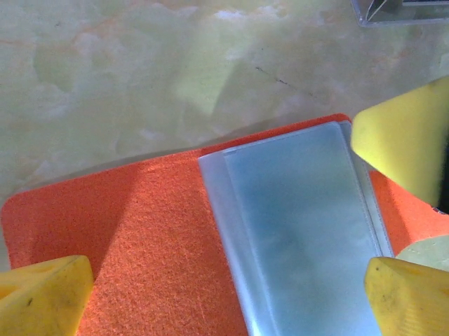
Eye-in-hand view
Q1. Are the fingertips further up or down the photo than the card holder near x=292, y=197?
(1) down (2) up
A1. (1)

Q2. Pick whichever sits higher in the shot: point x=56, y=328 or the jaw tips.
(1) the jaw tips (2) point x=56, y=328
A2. (1)

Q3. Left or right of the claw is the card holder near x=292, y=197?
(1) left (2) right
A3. (2)

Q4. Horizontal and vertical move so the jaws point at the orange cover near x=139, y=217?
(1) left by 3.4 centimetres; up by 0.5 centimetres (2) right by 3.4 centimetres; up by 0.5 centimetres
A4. (1)

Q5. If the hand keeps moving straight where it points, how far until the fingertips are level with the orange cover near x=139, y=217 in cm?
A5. 1.3 centimetres

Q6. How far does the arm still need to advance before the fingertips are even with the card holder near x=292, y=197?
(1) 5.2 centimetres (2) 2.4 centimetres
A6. (2)

